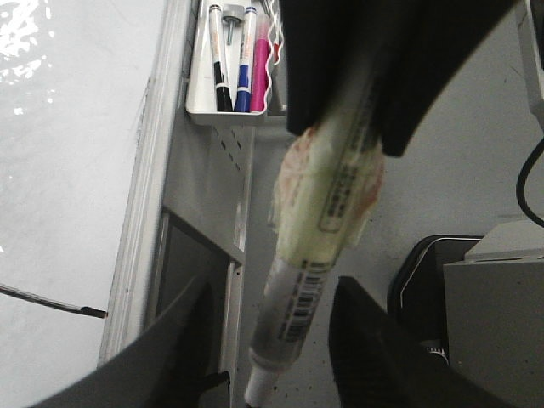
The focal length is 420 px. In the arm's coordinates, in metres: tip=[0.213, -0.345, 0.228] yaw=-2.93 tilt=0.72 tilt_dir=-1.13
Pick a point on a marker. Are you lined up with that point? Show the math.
Marker: at (216, 25)
Where the gripper would land if it went straight down: (271, 306)
Gap right in the image ≈ -0.113 m
Gap up in the image ≈ 0.322 m
Image right, in the arm's axes = (cos(yaw), sin(yaw)) = (cos(-2.93), sin(-2.93)) = (-0.978, -0.210)
Image up, in the arm's axes = (-sin(yaw), cos(yaw)) = (0.210, -0.978)
Move = gap right · image right + gap up · image up = -0.113 · (-0.978, -0.210) + 0.322 · (0.210, -0.978) = (0.178, -0.291) m
Target = tip + move = (0.213, -0.345) + (0.178, -0.291) = (0.391, -0.636) m
Length of the move = √(0.178² + (-0.291)²) = 0.341 m
Lined up (within 0.02 m)? 0.341 ≥ 0.02, so no
